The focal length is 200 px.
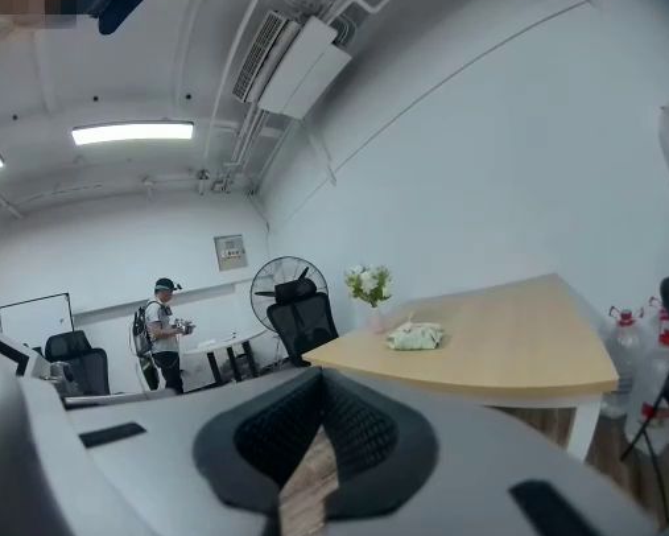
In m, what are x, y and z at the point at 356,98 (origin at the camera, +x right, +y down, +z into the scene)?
(0.216, -1.590, 1.556)

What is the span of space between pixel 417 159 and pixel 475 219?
1.967ft

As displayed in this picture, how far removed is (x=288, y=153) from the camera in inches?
98.58

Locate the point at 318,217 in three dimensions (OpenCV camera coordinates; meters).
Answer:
(-0.181, -0.583, 2.248)

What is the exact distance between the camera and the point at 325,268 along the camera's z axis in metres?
2.305

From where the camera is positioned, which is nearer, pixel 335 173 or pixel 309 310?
pixel 309 310

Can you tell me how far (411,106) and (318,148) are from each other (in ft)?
3.529

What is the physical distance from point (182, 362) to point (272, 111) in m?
3.277

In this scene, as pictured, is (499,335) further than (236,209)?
No

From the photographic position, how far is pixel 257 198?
332.7 centimetres

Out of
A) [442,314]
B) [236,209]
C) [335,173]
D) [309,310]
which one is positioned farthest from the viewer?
[236,209]

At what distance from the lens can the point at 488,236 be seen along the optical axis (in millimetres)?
1046

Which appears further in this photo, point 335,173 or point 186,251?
point 186,251

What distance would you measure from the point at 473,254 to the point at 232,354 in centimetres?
269.8

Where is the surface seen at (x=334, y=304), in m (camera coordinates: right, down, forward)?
(0.000, 0.421, 2.285)

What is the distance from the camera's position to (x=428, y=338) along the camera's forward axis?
558 millimetres

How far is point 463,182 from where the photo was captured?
1101 millimetres

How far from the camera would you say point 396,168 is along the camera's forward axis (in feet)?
4.732

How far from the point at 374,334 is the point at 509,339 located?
581 millimetres

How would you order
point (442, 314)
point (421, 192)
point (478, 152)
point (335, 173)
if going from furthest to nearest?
point (335, 173), point (421, 192), point (478, 152), point (442, 314)

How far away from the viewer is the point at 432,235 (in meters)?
1.329

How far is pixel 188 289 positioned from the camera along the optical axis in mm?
2422

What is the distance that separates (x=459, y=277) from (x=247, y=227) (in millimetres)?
3061
